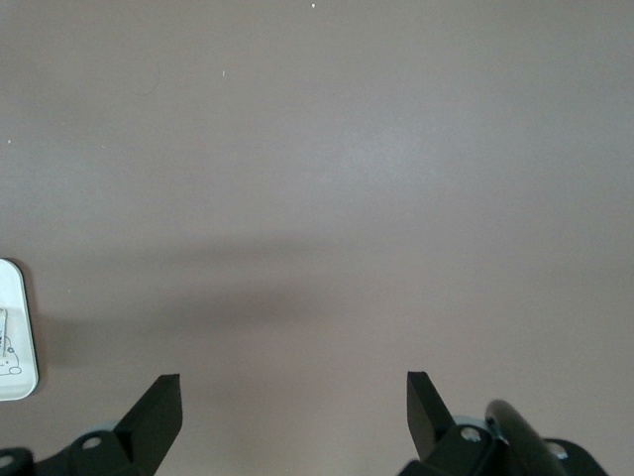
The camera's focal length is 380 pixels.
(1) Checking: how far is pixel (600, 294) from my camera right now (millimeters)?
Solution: 579
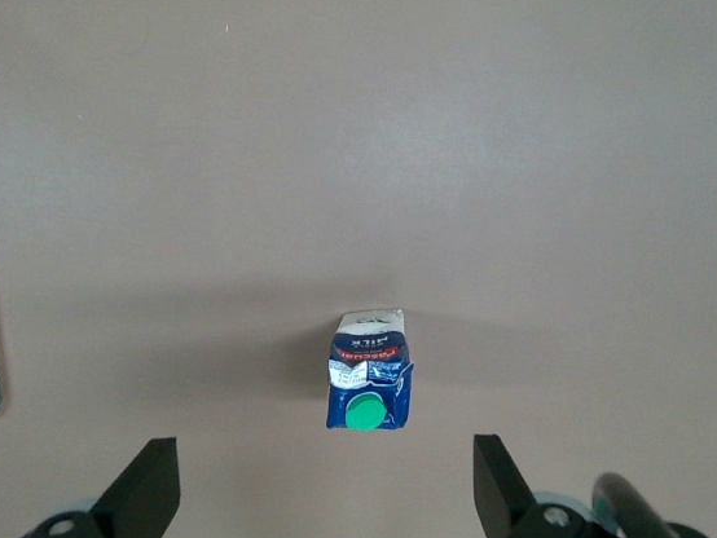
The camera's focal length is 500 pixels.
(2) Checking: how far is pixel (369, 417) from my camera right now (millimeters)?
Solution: 420
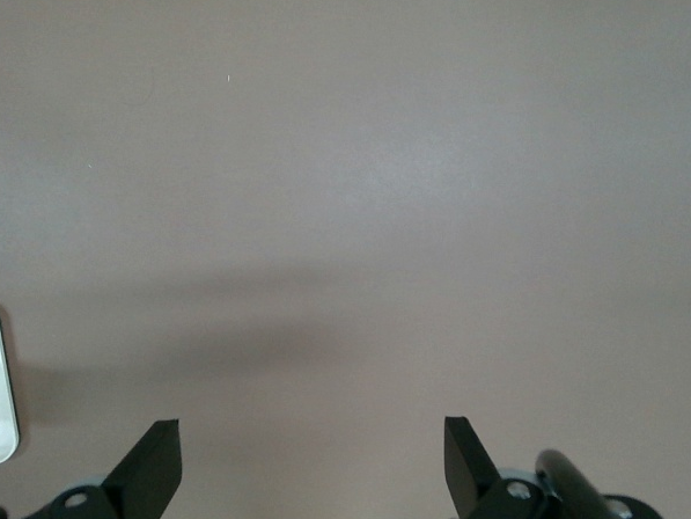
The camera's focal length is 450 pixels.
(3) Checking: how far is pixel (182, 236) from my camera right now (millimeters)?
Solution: 561
